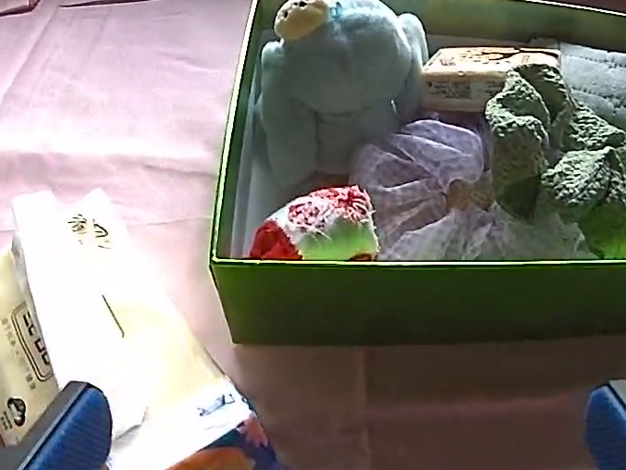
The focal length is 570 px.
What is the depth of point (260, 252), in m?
0.237
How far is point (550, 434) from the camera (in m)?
0.237
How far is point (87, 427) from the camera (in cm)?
9.9
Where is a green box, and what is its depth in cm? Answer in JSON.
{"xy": [272, 303], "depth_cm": 22.3}
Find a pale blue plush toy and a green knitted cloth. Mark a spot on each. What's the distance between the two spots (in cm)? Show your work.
Pale blue plush toy: at (339, 68), depth ≈ 26.3 cm
Green knitted cloth: at (545, 156), depth ≈ 24.2 cm
Offset in the image plane ≈ 10.2 cm
Depth offset = 26.3 − 24.2 = 2.1 cm
Total distance = √(offset in the image plane² + depth offset²) = √(10.2² + 2.1²) = 10.4 cm
